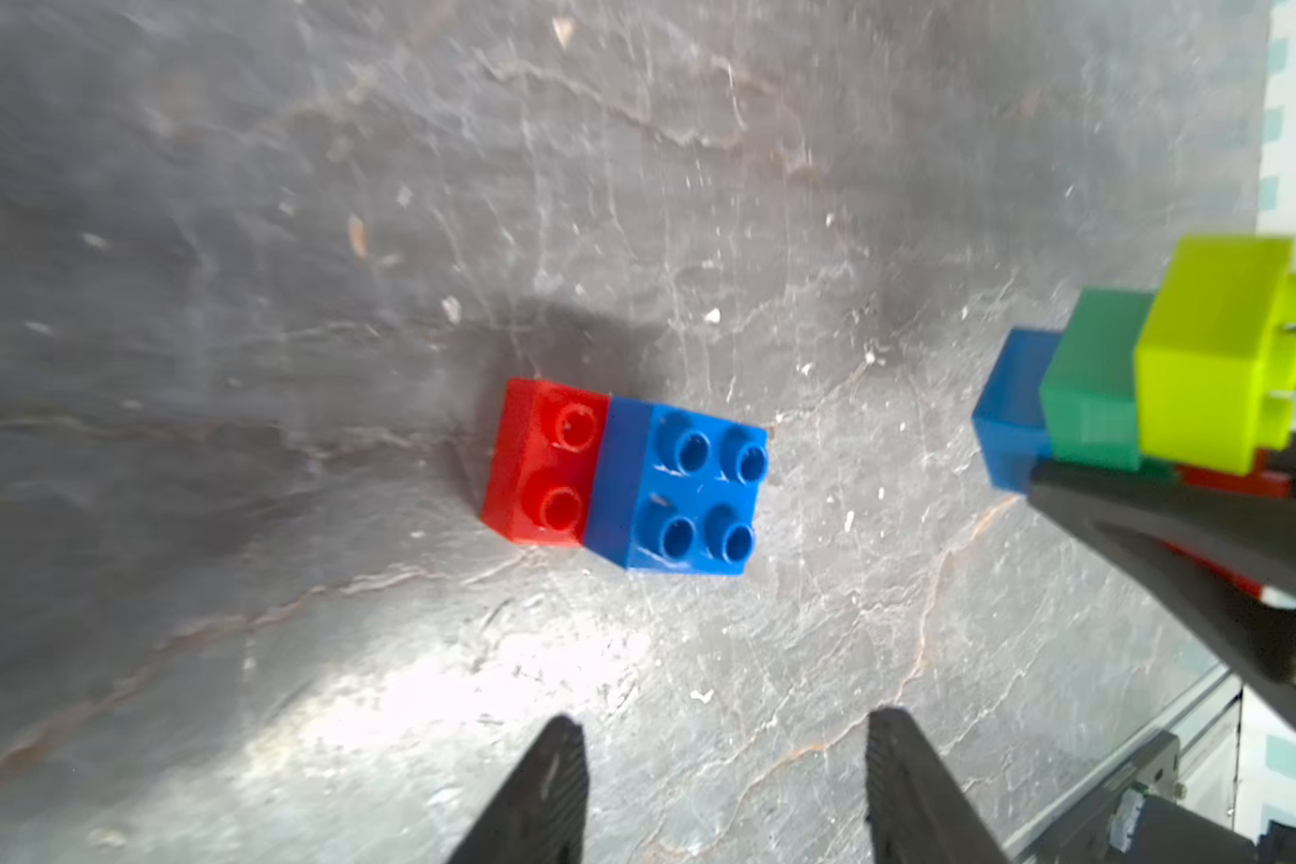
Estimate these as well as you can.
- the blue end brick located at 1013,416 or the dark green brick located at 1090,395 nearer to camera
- The dark green brick is closer to the camera.
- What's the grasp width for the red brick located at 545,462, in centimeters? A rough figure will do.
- 2 cm wide.
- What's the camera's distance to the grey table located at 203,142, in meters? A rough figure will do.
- Maybe 0.11 m.
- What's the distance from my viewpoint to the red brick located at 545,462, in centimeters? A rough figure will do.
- About 13 cm from the camera.
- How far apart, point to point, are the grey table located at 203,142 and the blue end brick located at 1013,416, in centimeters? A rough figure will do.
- Close to 18 cm.
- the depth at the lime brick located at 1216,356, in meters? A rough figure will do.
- Around 0.12 m.
